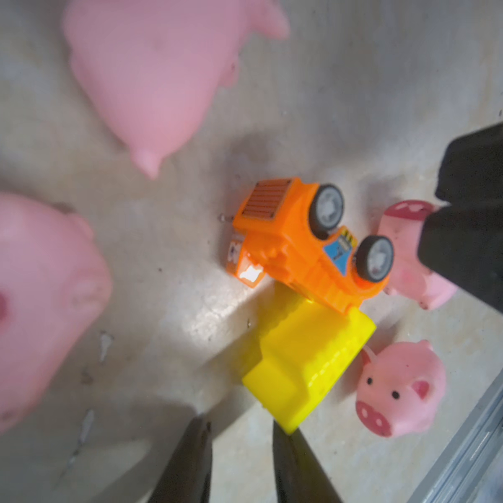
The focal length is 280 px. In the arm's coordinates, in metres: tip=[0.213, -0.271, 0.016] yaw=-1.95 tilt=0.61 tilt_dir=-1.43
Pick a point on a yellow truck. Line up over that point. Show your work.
Yellow truck: pixel (304, 365)
Spot straight below the gripper: (226, 415)
Gap right in the image ≈ 0.010 m
Gap up in the image ≈ 0.027 m
Image right, in the arm's axes = (cos(yaw), sin(yaw)) = (cos(-1.95), sin(-1.95)) = (-0.370, -0.929)
Image up, in the arm's axes = (-sin(yaw), cos(yaw)) = (0.929, -0.370)
Move = gap right * image right + gap up * image up = 0.010 * (-0.370, -0.929) + 0.027 * (0.929, -0.370) = (0.021, -0.019) m
New position = tip + move = (0.213, -0.271) + (0.021, -0.019) = (0.234, -0.290) m
Length of the move = sqrt(0.021^2 + (-0.019)^2) = 0.028 m
Lined up already (within 0.02 m)? 0.028 >= 0.02, so no
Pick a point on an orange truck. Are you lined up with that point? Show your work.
Orange truck: pixel (300, 244)
Spot straight below the gripper: (226, 415)
Gap right in the image ≈ 0.004 m
Gap up in the image ≈ 0.058 m
Image right, in the arm's axes = (cos(yaw), sin(yaw)) = (cos(-1.95), sin(-1.95)) = (-0.370, -0.929)
Image up, in the arm's axes = (-sin(yaw), cos(yaw)) = (0.929, -0.370)
Move = gap right * image right + gap up * image up = 0.004 * (-0.370, -0.929) + 0.058 * (0.929, -0.370) = (0.052, -0.025) m
New position = tip + move = (0.213, -0.271) + (0.052, -0.025) = (0.265, -0.296) m
Length of the move = sqrt(0.052^2 + (-0.025)^2) = 0.058 m
Lined up (within 0.02 m)? 0.058 >= 0.02, so no
